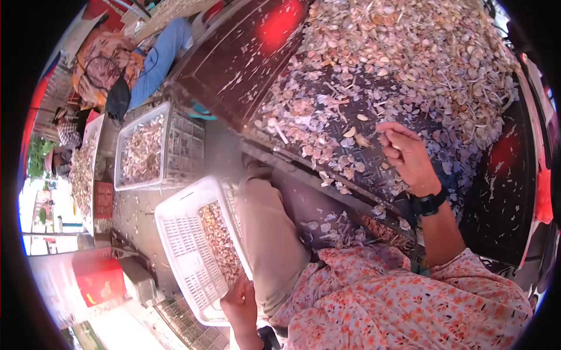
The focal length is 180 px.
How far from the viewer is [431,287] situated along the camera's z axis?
0.165 meters

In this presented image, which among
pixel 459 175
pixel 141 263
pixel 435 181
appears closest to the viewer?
pixel 435 181

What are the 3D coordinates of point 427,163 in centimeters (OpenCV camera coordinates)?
(22.3, -3.5, 23.3)

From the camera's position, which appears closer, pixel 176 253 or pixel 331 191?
pixel 331 191

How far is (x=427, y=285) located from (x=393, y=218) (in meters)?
0.193

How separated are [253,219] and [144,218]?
3.886 feet

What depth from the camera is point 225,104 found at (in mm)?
306

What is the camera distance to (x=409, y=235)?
1.137 feet

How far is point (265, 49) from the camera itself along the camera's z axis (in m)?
0.298

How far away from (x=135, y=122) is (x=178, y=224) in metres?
0.676

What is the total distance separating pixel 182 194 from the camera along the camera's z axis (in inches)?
22.99

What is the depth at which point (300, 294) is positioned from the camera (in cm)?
31.3

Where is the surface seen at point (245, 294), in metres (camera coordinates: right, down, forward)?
(-0.090, 0.212, 0.291)

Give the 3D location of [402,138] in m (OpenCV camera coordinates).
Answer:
(0.179, -0.075, 0.248)

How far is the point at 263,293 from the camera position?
1.160 feet

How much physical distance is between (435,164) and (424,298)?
32.9 cm

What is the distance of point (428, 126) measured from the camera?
13.69 inches

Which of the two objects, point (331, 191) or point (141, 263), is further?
point (141, 263)

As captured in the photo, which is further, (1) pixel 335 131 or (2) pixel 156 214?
(2) pixel 156 214

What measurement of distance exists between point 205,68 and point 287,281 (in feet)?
1.442

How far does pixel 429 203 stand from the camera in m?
0.244

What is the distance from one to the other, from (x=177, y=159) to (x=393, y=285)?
856 mm

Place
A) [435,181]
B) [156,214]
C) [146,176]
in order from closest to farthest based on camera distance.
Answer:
[435,181] < [156,214] < [146,176]
